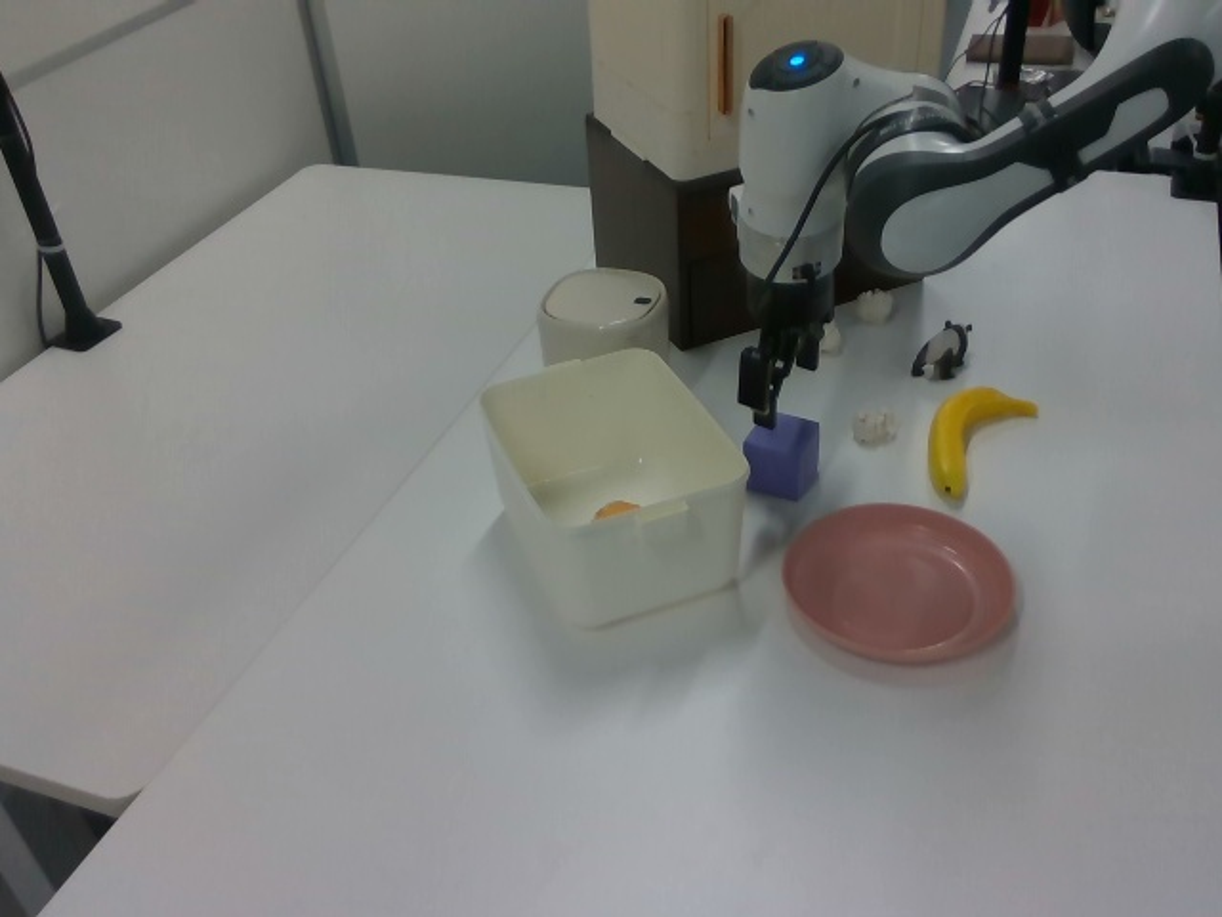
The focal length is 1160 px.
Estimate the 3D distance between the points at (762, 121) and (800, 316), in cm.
19.1
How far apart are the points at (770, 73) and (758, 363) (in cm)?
25.2
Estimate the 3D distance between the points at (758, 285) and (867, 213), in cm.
17.4
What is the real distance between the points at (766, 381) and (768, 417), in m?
0.064
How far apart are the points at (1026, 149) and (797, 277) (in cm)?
22.4
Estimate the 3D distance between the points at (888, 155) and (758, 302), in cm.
20.5
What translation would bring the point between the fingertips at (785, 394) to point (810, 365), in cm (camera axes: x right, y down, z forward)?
2.7, -2.9, 1.9
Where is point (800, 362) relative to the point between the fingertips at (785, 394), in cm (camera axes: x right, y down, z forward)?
1.9, -3.3, 2.3
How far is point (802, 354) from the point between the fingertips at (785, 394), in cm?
4.7
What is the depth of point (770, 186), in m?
0.914
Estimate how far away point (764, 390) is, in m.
1.036
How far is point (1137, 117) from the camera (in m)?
0.790
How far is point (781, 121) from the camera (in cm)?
87.3
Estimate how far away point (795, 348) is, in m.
1.047
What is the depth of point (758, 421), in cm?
109.1
